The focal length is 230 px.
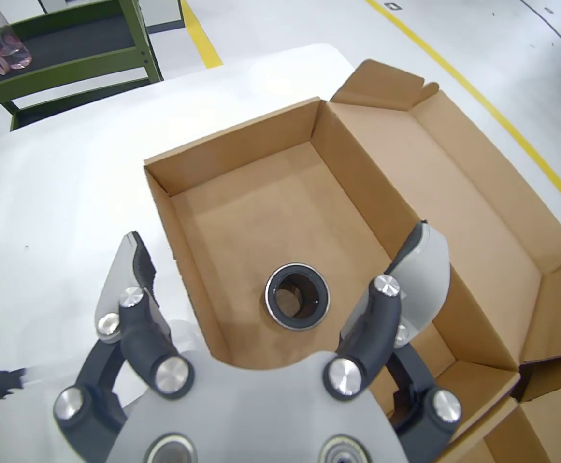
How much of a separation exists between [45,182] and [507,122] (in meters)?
1.909

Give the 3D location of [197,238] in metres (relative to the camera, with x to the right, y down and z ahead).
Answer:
(-0.097, 0.007, 0.260)

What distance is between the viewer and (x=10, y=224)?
0.823 feet

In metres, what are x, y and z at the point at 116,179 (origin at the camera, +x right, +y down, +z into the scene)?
(-0.213, -0.067, 0.279)

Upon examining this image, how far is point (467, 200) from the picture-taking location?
0.291 meters

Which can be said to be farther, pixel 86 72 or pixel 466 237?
pixel 86 72

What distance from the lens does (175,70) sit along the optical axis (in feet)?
3.884

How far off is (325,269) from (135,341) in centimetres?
21.2

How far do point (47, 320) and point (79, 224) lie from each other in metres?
0.108

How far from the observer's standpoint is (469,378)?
0.207 meters

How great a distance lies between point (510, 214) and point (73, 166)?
1.962ft

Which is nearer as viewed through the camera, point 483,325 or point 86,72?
point 483,325

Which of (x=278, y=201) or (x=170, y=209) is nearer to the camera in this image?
(x=170, y=209)

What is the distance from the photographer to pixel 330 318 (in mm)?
245

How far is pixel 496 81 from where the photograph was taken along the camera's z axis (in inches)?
52.26

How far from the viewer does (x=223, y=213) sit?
0.272m

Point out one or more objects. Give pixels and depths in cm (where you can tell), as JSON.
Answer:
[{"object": "green shelf", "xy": [64, 63], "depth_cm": 51.9}, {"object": "black ring-shaped bearing", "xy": [297, 298]}]

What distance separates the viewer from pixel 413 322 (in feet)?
0.296
